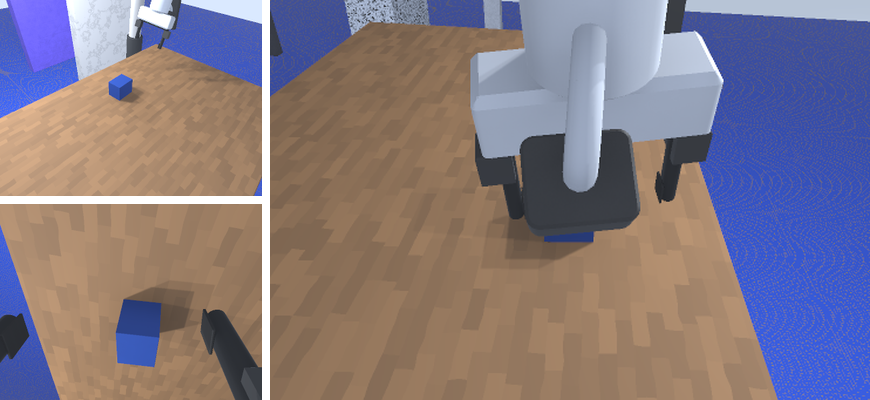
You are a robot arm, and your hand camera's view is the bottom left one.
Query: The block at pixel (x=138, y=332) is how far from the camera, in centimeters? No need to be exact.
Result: 26
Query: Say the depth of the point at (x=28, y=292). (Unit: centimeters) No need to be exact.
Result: 32
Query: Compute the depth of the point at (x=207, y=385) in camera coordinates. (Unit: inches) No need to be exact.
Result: 18
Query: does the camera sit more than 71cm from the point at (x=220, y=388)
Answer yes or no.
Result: no
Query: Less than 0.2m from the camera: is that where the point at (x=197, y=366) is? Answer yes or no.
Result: no
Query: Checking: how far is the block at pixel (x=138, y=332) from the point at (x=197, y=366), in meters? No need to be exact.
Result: 0.20
